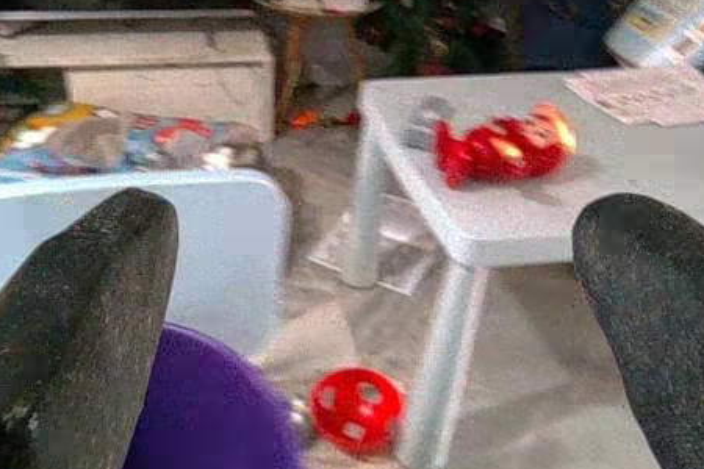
Determine whether the red ball at column 357, row 408 is wider than 200 millimeters. Write 1 for yes and 0 for no. -> 0
